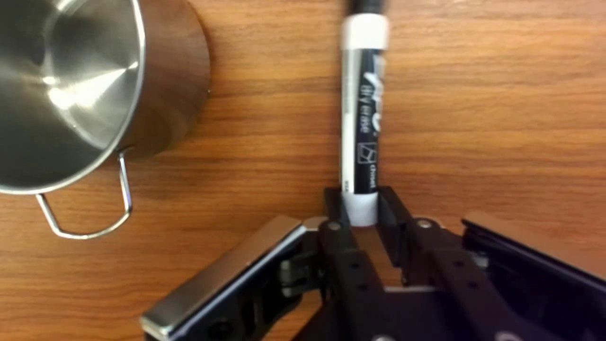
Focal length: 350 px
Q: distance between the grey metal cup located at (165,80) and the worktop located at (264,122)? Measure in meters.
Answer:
0.060 m
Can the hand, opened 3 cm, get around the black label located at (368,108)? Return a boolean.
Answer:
True
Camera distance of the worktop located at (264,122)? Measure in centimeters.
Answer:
Roughly 17.5 cm.
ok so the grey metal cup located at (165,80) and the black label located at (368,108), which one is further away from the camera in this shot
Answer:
Probably the black label.
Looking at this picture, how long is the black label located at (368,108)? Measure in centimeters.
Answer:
6.3 cm.
